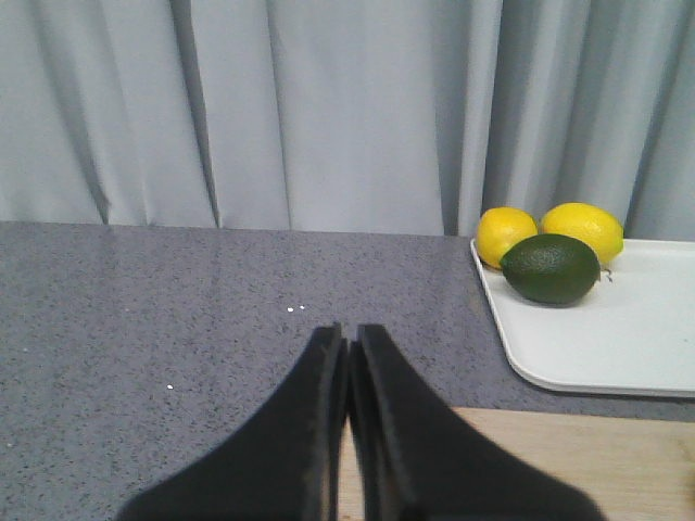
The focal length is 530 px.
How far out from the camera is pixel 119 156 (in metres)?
0.62

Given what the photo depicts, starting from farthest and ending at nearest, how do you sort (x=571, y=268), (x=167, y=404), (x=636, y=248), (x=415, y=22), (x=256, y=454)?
(x=636, y=248) > (x=415, y=22) > (x=571, y=268) > (x=167, y=404) > (x=256, y=454)

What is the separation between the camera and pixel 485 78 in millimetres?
581

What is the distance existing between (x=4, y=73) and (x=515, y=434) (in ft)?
2.04

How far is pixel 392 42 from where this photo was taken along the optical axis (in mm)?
567

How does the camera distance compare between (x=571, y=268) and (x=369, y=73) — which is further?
(x=369, y=73)

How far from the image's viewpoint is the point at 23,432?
35.5cm

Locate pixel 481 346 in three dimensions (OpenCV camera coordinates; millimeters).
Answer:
(112, 93, 450)

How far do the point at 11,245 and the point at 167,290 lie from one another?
0.22m

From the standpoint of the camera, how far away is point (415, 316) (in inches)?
19.29

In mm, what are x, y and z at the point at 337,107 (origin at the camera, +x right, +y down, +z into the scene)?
(-13, -144, 598)

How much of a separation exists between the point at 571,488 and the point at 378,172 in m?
0.58

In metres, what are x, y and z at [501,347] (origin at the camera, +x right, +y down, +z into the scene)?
(0.128, 0.094, 0.449)

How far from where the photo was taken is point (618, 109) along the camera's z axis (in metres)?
0.61

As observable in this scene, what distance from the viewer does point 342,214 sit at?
65.3cm

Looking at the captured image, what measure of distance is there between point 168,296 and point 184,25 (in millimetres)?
286

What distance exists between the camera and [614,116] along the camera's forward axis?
0.61m

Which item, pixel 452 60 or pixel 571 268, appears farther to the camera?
pixel 452 60

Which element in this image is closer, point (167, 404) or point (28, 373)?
point (167, 404)

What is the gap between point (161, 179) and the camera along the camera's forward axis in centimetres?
63.1

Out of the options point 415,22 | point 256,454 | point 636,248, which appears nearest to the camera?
point 256,454

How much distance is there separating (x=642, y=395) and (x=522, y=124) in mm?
332

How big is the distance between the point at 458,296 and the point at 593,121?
11.37 inches
